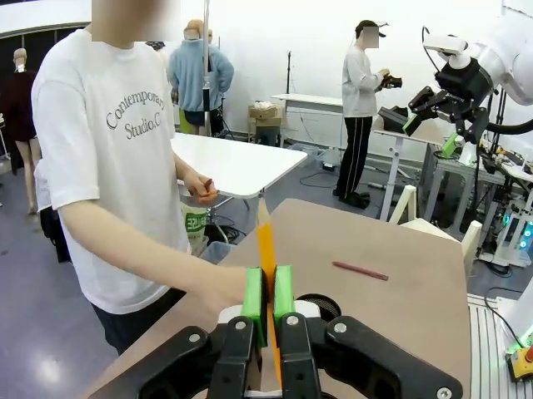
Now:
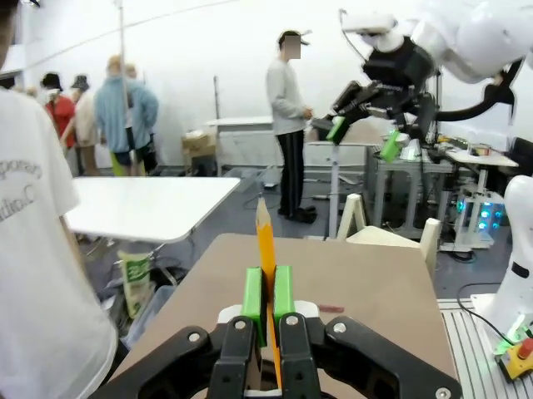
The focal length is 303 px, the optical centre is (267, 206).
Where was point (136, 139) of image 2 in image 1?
[210, 101]
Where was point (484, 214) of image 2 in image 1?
[527, 233]
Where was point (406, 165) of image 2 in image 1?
[463, 169]
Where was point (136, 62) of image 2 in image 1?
[212, 28]
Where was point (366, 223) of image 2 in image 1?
[417, 217]
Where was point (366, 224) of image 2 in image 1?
[417, 217]
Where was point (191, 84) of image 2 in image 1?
[266, 56]
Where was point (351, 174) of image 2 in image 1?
[409, 169]
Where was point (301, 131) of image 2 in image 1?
[370, 118]
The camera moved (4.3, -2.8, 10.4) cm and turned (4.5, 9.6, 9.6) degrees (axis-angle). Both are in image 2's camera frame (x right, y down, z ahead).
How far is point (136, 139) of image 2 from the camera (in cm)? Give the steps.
Same point in image 1: (210, 101)
Lens distortion: too large to triangulate
Depth by eye ≈ 249.9 cm
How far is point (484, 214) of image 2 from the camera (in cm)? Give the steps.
Same point in image 1: (527, 233)
Lens distortion: too large to triangulate
Depth by eye ≈ 219.2 cm
